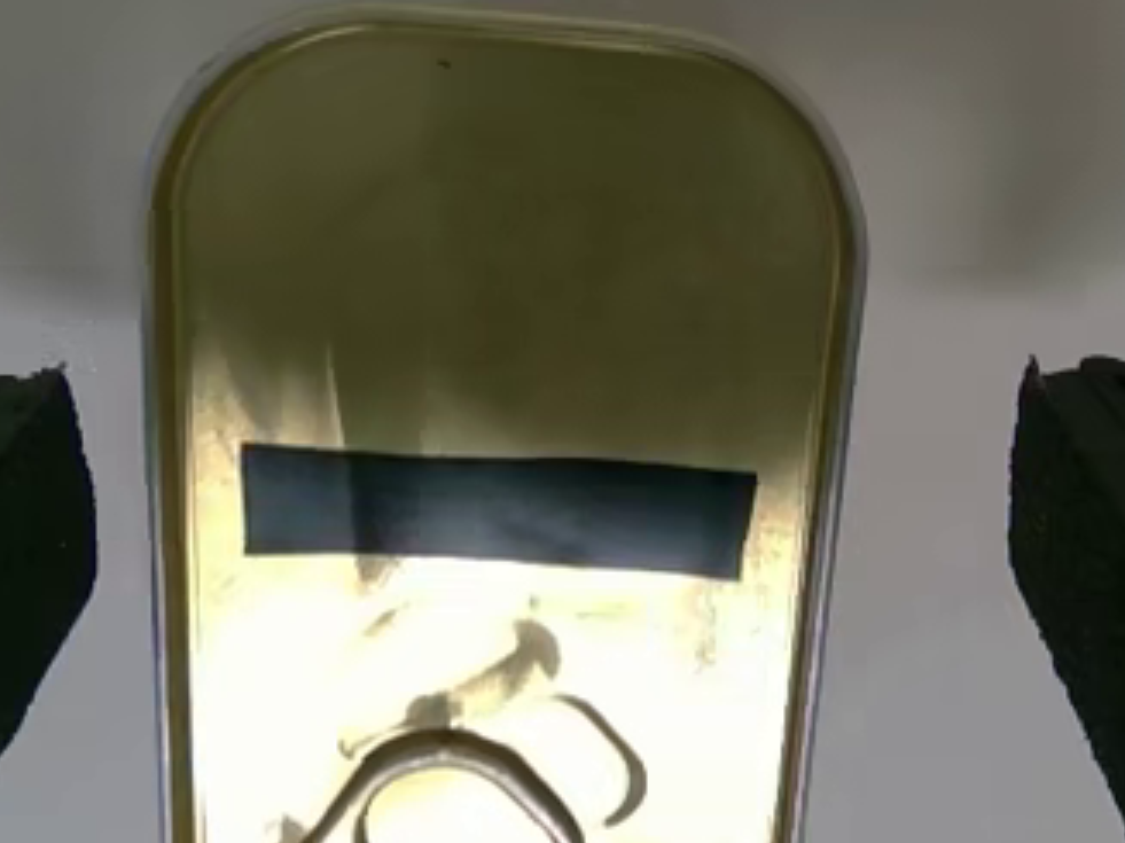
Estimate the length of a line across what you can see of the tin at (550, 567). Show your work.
True span ≈ 5.8 cm
Endpoints: (154, 541), (827, 586)
Span in pixels = sqrt((827 - 154)^2 + (586 - 541)^2) = 675 px
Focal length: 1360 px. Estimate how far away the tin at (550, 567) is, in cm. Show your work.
Distance from the camera = focal length * true span / span in pixels = 1360 * 5.8 / 675 = 11.7 cm
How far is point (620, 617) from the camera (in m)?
0.117
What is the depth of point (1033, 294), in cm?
15.8
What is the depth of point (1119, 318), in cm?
15.9
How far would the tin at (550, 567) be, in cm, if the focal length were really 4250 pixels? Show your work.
Distance from the camera = focal length * true span / span in pixels = 4250 * 5.8 / 675 = 36.5 cm
